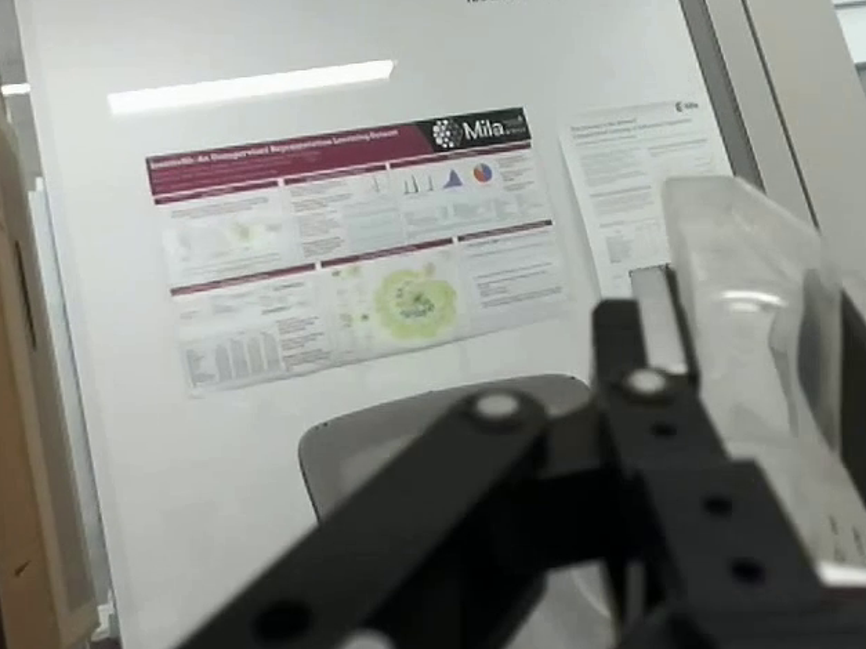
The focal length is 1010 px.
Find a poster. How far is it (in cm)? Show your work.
Pixel: (362, 247)
Edges: (169, 276), (549, 205)
Apparent size = √((549 − 169)² + (276 − 205)²) = 387 px
True size ≈ 80.0 cm
Distance = focal length × true size / apparent size = 1010 × 80.0 / 387 = 208.8 cm
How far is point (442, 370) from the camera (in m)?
2.133
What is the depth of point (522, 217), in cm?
223.1
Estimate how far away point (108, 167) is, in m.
1.990
